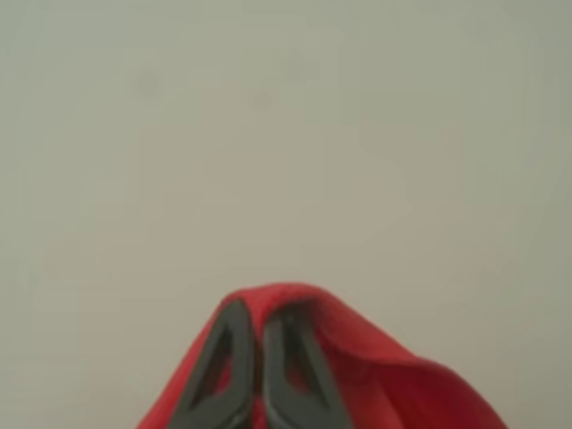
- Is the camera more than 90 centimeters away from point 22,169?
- no
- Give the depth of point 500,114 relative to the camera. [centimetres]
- 37.9 centimeters
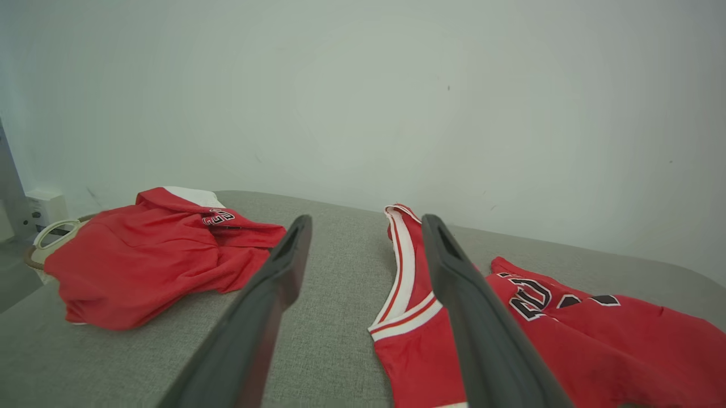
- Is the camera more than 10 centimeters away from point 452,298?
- no
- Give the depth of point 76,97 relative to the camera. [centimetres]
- 60.4 centimeters
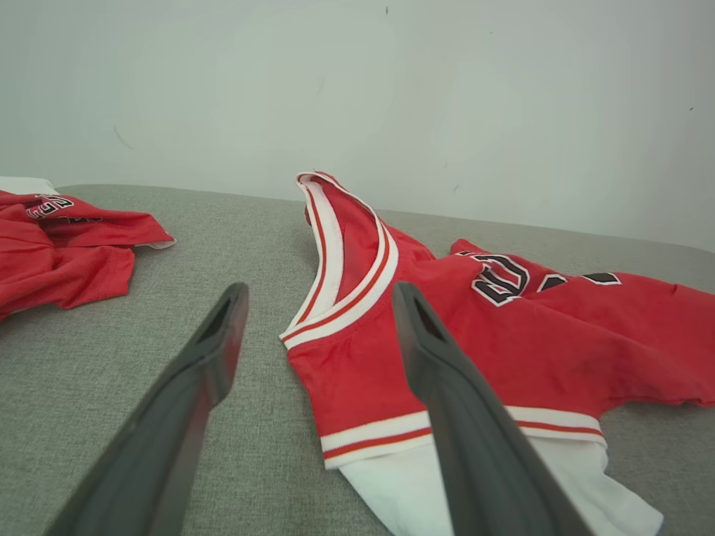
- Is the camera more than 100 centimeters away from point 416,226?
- no
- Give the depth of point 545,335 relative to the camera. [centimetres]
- 23.0 centimeters
